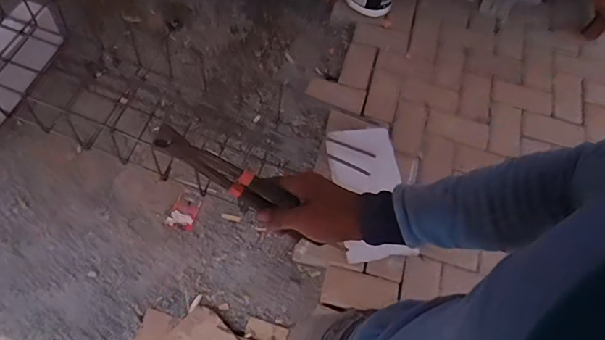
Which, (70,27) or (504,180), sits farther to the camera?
(70,27)

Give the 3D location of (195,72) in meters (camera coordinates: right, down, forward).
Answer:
(-0.371, -0.336, 1.587)

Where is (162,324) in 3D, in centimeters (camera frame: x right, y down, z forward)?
(-39.5, 43.1, 133.7)

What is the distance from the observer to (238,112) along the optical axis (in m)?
1.563

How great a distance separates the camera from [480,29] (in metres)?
1.920

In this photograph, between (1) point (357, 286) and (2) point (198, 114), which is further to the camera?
(2) point (198, 114)

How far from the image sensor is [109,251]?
139.9 centimetres

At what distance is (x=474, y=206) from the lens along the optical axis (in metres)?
0.458

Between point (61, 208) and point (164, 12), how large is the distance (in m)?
0.921

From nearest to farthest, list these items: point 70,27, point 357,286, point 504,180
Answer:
point 504,180 < point 357,286 < point 70,27

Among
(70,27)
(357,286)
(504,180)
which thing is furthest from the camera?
(70,27)

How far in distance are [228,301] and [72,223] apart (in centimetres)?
53.9

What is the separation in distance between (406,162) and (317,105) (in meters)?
0.347

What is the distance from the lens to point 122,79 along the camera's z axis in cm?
163.2

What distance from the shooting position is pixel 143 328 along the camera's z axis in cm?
132.5

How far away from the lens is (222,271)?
1.412m

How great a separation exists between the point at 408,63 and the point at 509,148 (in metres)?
0.467

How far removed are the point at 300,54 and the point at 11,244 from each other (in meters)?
1.150

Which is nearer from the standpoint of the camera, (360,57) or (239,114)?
(239,114)

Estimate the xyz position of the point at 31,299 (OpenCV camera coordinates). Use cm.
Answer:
(-77.2, 36.6, 132.2)

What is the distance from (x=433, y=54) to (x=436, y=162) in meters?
0.446

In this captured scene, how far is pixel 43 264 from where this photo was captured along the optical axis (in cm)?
136.6

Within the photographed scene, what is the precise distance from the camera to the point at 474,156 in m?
1.661
